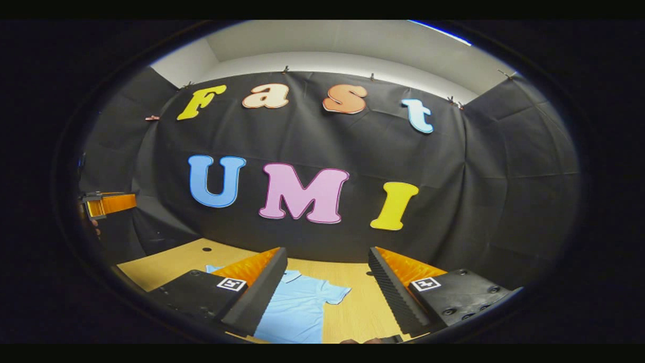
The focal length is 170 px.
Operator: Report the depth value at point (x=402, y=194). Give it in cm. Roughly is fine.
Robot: Point (x=402, y=194) sits about 72 cm away.
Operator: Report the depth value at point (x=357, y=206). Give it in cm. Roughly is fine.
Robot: About 73 cm from the camera.
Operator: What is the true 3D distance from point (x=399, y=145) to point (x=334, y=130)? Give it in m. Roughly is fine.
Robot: roughly 0.31 m
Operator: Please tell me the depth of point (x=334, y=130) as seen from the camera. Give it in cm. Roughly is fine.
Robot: Its depth is about 70 cm.
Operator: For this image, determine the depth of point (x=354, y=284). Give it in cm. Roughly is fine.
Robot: 64 cm.
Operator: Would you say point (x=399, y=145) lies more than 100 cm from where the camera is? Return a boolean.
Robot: False
